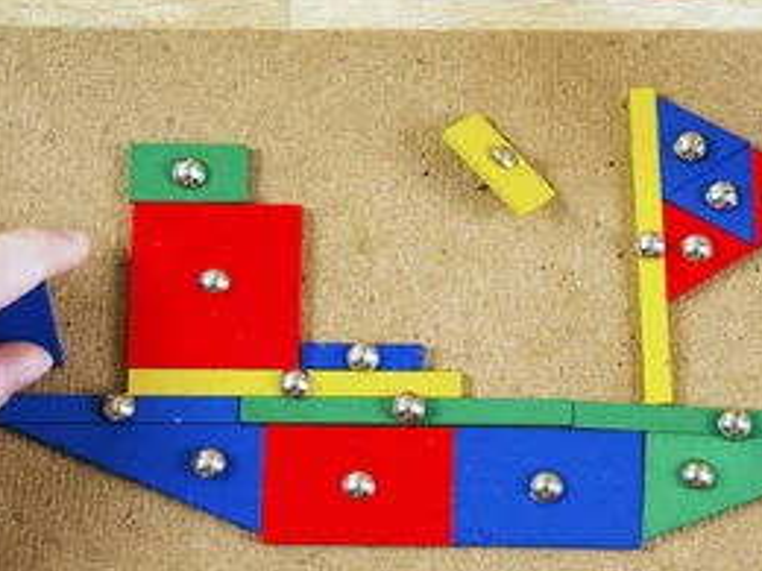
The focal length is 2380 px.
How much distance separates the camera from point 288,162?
Approx. 544 millimetres.
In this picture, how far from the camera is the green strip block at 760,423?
Approx. 538 millimetres.
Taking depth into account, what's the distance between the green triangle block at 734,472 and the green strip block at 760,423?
Approx. 13 millimetres.
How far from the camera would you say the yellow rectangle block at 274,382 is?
Approx. 535 millimetres.
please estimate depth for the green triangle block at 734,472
Approx. 537 millimetres.
